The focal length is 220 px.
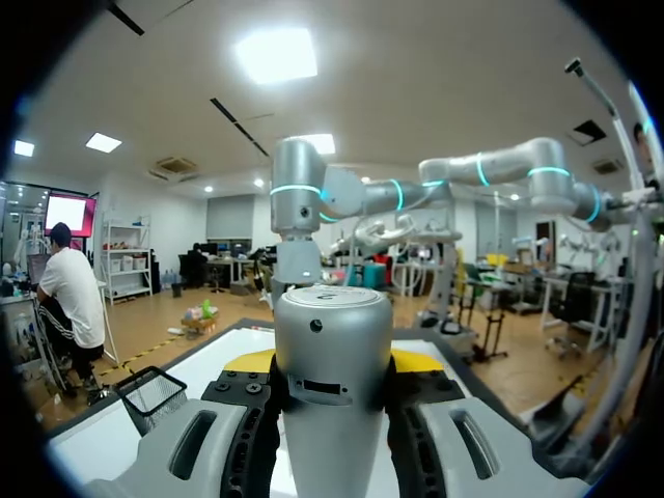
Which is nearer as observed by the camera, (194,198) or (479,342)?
(479,342)

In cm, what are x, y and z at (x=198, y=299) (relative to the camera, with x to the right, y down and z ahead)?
(-275.0, 84.3, 368.1)

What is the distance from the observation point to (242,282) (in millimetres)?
4361

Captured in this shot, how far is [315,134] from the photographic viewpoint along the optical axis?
2.75 metres

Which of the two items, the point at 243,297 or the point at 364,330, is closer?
the point at 364,330

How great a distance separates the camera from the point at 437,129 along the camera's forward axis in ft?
7.67

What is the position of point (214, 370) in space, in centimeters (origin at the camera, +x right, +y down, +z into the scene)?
(-25.7, 23.8, 36.1)

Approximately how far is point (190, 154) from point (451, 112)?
3.90 m

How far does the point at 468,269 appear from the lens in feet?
7.07

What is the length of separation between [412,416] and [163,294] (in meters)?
5.29

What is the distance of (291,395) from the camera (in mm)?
75

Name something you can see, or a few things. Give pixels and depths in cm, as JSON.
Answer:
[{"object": "probe", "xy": [333, 384], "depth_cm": 7.1}]

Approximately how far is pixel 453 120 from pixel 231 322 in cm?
392.9

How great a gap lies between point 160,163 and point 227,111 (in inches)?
84.97

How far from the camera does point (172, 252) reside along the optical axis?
14.042ft

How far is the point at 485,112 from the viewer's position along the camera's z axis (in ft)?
5.52

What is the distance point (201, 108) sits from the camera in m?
1.73

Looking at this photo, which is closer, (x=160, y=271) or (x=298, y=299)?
(x=298, y=299)
